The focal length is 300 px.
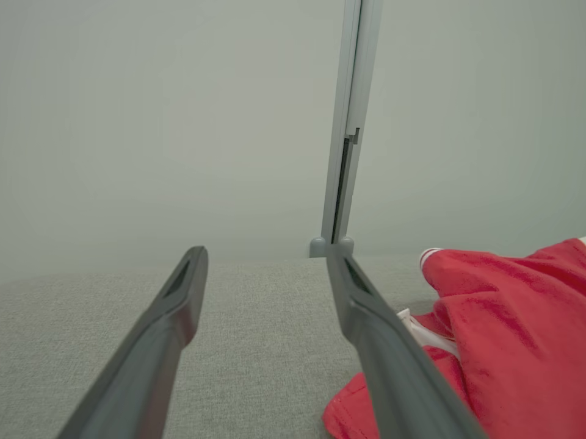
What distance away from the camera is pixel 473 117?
70.2 centimetres

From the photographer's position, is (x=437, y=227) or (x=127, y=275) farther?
(x=437, y=227)

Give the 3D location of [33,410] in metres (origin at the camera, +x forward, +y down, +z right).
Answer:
(0.192, 0.138, -0.188)

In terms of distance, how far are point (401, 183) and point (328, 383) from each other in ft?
1.98

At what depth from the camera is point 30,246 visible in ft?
2.10

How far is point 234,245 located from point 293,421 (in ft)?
1.84

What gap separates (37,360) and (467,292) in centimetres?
35.8

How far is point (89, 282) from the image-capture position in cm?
35.2

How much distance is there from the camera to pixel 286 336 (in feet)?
0.89

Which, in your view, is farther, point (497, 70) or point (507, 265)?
point (497, 70)

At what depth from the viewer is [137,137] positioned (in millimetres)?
596

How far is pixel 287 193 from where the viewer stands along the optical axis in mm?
707

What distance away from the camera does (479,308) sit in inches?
8.50

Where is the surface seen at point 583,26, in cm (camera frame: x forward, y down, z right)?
(65.4, -41.6, 62.4)

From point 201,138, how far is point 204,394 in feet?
1.71

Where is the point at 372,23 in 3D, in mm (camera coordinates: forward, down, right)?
(595, -377, 151)

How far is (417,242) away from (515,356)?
2.150ft

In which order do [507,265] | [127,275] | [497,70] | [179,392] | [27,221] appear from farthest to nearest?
[497,70] → [27,221] → [127,275] → [507,265] → [179,392]

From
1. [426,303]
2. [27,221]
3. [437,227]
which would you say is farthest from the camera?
[437,227]

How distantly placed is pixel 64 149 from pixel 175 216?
0.26m

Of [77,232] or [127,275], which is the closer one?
[127,275]

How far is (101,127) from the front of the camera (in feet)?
1.89

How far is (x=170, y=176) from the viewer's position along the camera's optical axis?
2.098 ft
